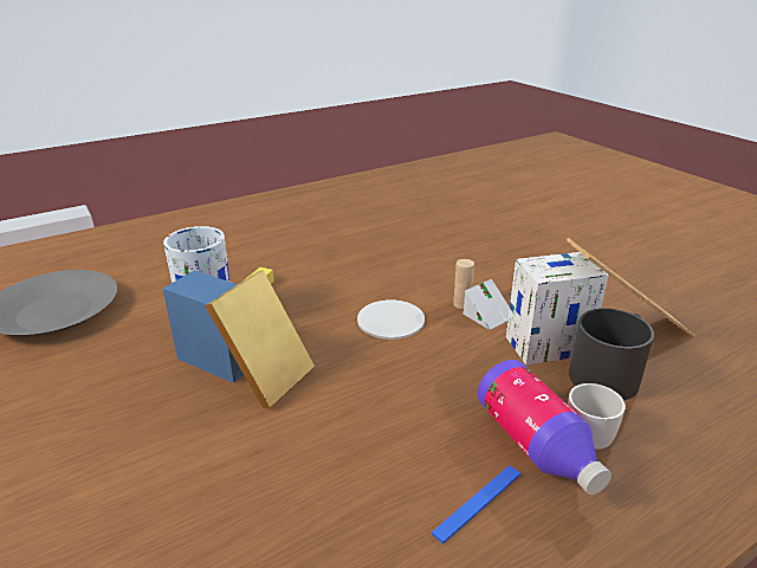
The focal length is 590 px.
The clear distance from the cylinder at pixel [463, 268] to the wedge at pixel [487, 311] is 7mm.
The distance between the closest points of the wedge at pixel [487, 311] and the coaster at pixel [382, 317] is 60mm.
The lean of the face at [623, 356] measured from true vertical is 0°.
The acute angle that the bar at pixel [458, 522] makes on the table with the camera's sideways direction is 43°.
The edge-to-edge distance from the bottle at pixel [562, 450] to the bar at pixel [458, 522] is 17mm.
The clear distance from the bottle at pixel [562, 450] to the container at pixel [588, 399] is 5mm.
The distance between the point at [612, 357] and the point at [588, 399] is 56mm.
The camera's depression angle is 30°.
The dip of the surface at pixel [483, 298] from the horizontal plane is 38°.
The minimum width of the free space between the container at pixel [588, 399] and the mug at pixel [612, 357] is 34mm.
